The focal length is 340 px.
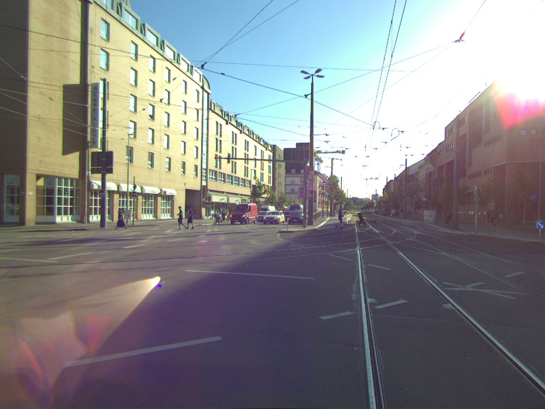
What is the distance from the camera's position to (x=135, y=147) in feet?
124

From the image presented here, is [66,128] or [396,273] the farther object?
[66,128]

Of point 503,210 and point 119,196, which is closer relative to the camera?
point 119,196

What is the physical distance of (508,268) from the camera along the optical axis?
8615 millimetres

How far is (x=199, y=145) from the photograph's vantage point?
175 feet

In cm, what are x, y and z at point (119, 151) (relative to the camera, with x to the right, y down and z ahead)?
(-1597, -529, 3534)

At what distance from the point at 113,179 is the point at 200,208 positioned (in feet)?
64.4

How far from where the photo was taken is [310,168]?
32657 mm

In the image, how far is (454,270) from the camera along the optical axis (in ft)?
26.8

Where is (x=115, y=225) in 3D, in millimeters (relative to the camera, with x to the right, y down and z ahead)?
(-13399, 1742, 28724)

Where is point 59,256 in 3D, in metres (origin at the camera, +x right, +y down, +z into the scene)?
(-6.15, 1.44, 9.75)

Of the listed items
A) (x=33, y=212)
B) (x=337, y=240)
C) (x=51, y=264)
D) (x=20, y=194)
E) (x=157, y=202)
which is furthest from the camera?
(x=157, y=202)

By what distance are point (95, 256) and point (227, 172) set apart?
182 feet

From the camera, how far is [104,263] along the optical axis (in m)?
8.65

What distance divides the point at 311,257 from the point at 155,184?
35.4m

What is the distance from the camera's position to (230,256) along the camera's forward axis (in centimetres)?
1024

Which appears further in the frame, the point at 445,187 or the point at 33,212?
the point at 445,187

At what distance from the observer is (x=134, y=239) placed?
15.1 metres

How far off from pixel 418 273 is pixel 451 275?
0.71 m

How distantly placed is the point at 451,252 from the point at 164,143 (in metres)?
38.8

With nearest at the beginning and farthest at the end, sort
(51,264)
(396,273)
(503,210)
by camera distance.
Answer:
(396,273) < (51,264) < (503,210)

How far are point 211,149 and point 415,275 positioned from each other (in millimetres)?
52411

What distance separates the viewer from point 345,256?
10511 mm
